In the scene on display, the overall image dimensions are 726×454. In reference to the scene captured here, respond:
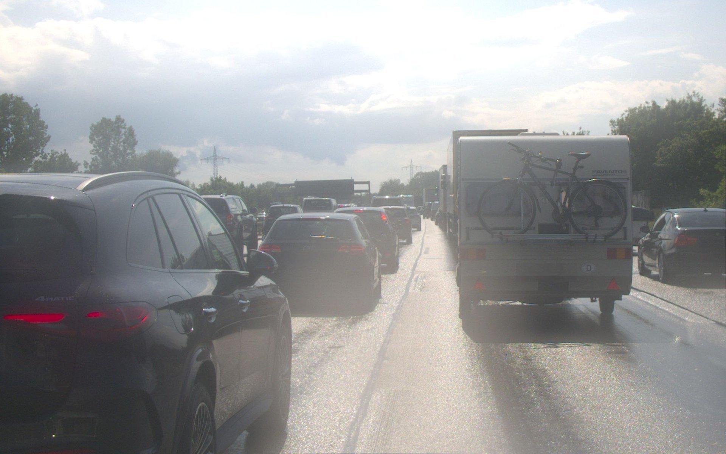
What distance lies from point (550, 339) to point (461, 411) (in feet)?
18.3

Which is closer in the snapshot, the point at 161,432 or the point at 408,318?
the point at 161,432

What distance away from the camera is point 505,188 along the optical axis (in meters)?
15.6

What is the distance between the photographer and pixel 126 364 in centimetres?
478

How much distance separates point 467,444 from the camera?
8.32 m

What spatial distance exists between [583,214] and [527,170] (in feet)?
3.08

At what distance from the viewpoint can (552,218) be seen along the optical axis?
52.0 feet

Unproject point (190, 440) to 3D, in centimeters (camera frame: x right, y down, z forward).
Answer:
(-66, 84, 501)

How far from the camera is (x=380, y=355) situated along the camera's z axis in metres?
13.0

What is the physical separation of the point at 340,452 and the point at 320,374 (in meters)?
3.76

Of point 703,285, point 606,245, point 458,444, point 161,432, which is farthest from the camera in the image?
point 703,285

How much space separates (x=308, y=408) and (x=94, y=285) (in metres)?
5.24

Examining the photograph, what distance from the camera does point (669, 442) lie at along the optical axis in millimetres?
8270

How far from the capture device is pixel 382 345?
13928mm

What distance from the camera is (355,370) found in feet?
38.5

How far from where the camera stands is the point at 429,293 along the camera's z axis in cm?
2198

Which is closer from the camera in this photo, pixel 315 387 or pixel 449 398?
pixel 449 398

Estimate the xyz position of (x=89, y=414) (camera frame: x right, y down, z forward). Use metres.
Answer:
(-0.96, 0.68, 4.61)

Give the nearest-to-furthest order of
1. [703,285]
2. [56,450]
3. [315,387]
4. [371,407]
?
1. [56,450]
2. [371,407]
3. [315,387]
4. [703,285]

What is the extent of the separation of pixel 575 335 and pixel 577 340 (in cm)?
16

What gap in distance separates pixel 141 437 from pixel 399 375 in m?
6.95

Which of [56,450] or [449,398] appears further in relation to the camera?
[449,398]

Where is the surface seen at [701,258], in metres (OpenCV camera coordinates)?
(6.13, 0.64, 23.32)
